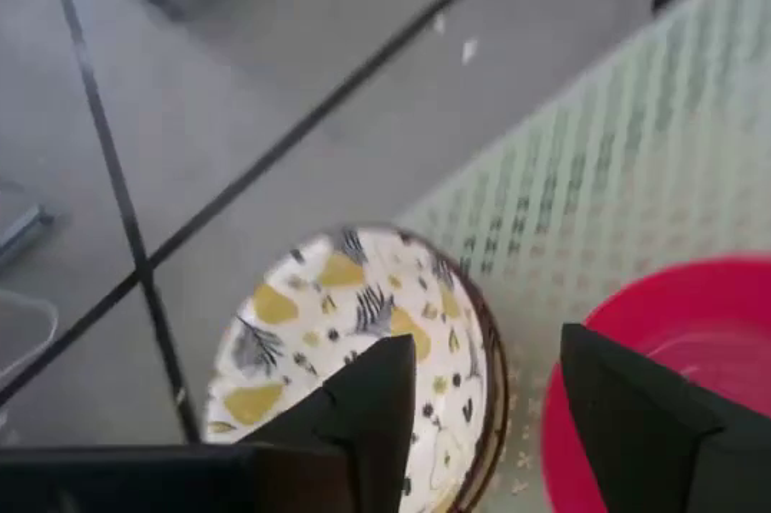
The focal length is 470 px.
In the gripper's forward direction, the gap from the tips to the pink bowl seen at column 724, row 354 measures 5.4 cm.
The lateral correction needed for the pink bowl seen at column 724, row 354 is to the right.
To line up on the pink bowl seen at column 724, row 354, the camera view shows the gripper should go down.
